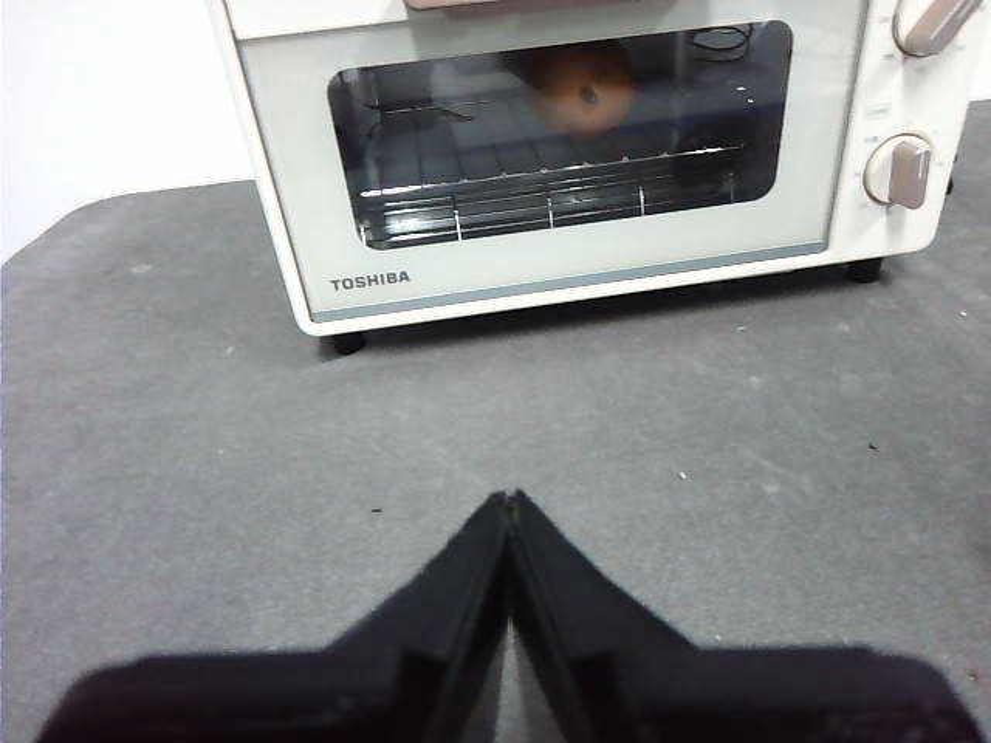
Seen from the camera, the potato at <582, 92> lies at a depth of 33.9 cm.
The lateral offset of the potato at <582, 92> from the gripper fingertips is 3.5 cm to the right.
